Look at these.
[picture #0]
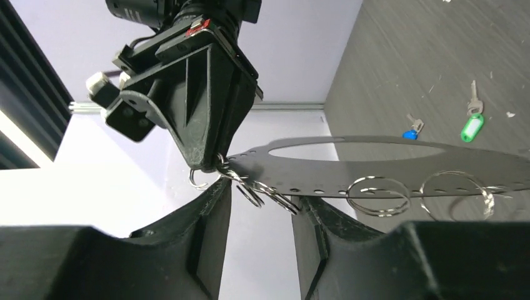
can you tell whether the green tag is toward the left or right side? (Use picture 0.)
right
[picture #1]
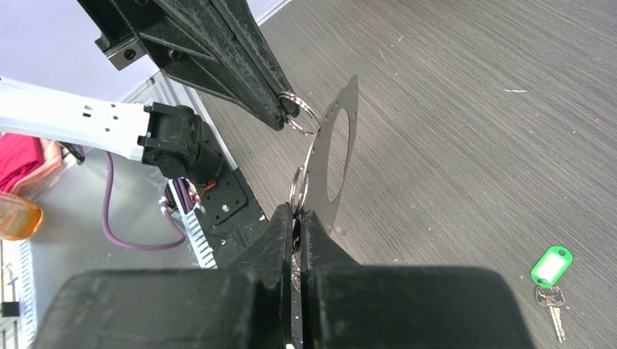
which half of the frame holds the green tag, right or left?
right
